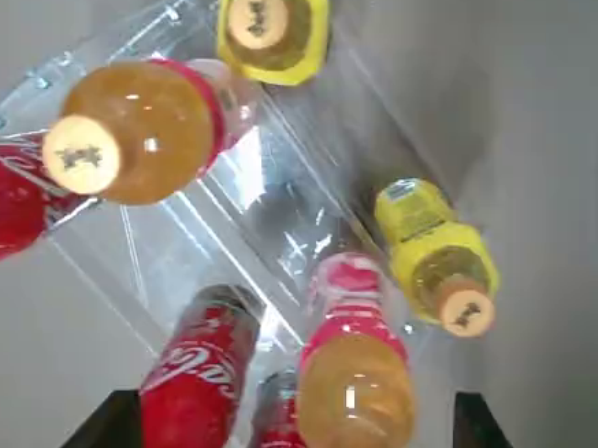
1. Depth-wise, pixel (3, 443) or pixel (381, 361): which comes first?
pixel (381, 361)
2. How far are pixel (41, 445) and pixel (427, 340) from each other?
about 43.9 cm
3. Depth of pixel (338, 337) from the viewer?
about 30.1 cm
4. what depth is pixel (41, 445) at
about 59.8 cm
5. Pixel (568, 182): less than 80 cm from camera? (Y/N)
Y
